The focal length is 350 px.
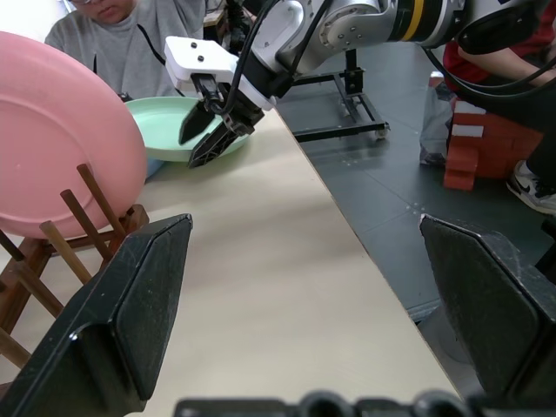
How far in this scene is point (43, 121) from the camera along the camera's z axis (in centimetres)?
27.4

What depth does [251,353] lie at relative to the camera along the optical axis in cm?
23.6

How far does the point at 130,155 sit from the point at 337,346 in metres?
0.237

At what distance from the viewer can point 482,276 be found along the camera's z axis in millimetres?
74

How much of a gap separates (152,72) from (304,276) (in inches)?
36.43

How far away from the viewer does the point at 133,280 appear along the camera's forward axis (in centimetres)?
6.6

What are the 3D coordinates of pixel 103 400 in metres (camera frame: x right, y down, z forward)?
(-0.032, 0.035, 0.062)

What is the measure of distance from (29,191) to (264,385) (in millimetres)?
267

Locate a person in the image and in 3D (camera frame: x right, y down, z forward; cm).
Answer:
(113, 35), at (-45.8, -48.3, 95.3)

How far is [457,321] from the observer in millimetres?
84

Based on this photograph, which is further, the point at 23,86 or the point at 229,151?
the point at 229,151

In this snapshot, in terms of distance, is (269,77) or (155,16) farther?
(155,16)

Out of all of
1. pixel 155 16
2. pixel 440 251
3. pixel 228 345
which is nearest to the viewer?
pixel 440 251

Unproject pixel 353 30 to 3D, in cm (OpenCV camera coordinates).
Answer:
(6.7, -15.8, 30.5)

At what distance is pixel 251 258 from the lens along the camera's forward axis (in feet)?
1.013

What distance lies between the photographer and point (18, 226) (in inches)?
12.87

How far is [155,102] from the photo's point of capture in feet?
1.783

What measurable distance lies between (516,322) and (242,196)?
335 millimetres
